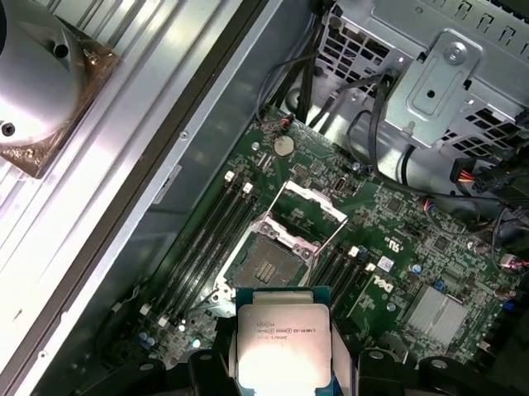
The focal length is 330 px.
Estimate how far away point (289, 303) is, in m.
0.154
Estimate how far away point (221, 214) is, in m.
0.318
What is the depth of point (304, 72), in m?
0.335
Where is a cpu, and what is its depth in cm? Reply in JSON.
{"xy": [283, 341], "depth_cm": 14.4}
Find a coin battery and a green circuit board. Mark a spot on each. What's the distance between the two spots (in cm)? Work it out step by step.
Coin battery: pixel (283, 146), depth ≈ 31.9 cm
Green circuit board: pixel (388, 248), depth ≈ 31.8 cm
Difference in the image plane ≈ 14.4 cm
Depth difference = 31.9 − 31.8 = 0.1 cm
Total distance = √(difference in the image plane² + depth difference²) = √(14.4² + 0.1²) = 14.4 cm
